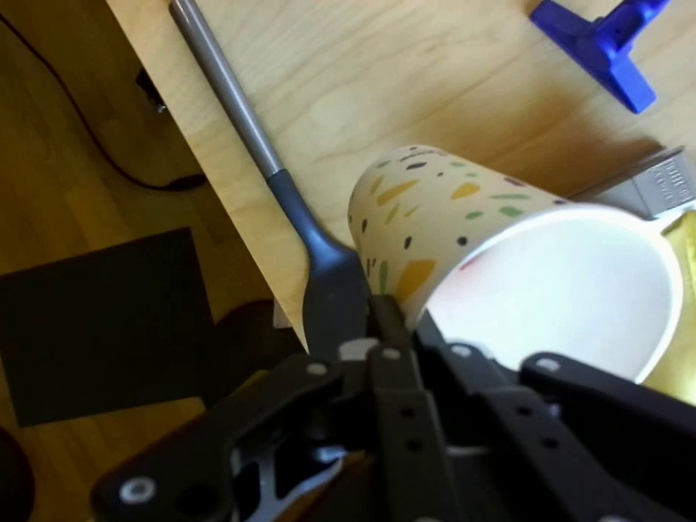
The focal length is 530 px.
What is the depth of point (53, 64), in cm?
126.5
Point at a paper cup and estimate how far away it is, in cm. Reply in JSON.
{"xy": [540, 274], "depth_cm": 19.1}
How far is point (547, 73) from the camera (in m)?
0.37
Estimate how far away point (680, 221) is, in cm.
32.1
